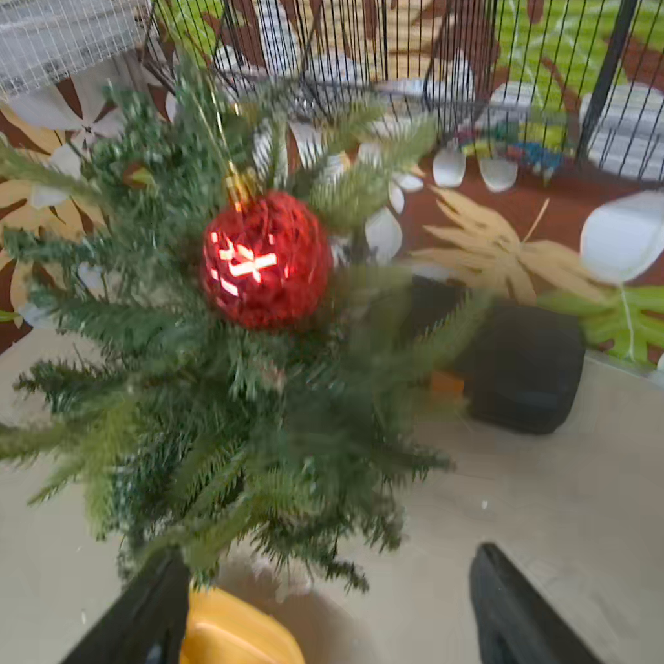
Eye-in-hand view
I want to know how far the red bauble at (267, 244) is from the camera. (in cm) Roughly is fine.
17
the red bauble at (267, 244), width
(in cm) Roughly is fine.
5
